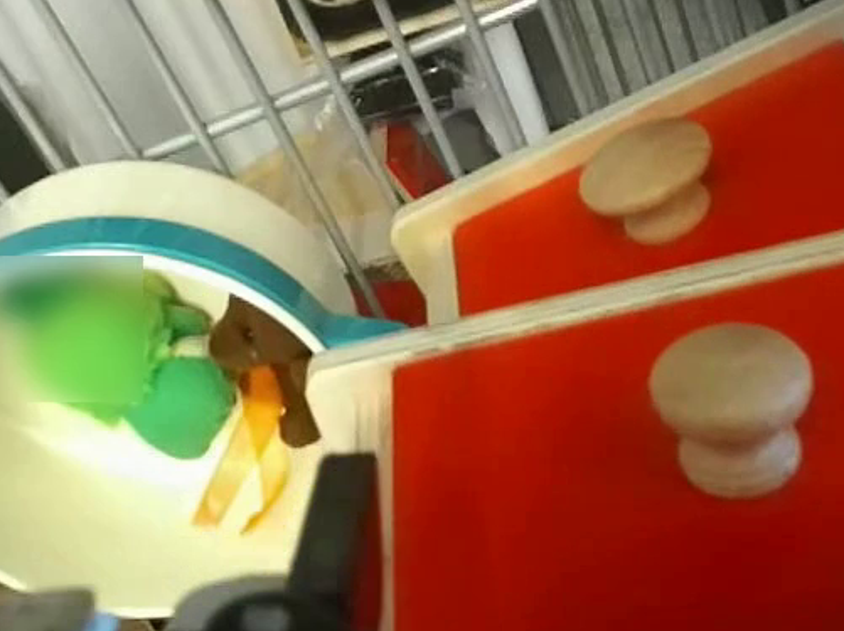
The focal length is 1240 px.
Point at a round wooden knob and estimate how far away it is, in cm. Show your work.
Position in the image: (735, 369)
Edges: (731, 323), (731, 497)
Apparent size = 497 - 323 = 174 px
True size: about 2.8 cm
Distance = focal length * true size / apparent size = 1240 * 2.8 / 174 = 20.0 cm
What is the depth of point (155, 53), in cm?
73.2
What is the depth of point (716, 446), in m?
0.193
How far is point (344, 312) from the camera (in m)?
0.341
